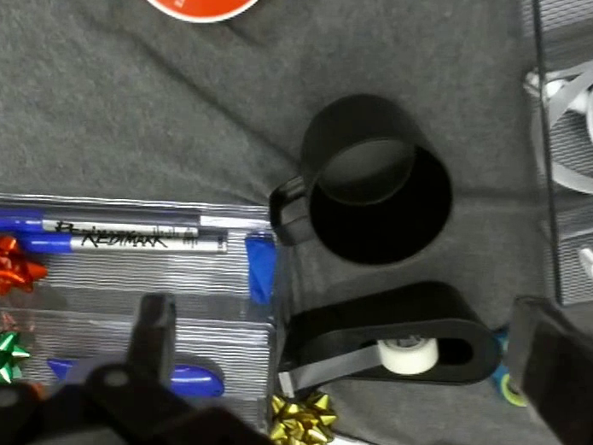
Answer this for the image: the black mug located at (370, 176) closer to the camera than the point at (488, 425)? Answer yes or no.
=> yes
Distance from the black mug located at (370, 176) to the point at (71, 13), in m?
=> The 3D distance between the point at (71, 13) and the black mug located at (370, 176) comes to 0.221 m.
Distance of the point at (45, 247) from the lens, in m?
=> The z-distance from the camera to the point at (45, 247) is 0.456 m.
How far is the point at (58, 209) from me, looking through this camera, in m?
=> The range from the camera to the point at (58, 209) is 0.458 m.
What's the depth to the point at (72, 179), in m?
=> Seen from the camera, the point at (72, 179) lies at a depth of 0.453 m.
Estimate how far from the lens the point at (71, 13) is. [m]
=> The range from the camera to the point at (71, 13) is 0.398 m.
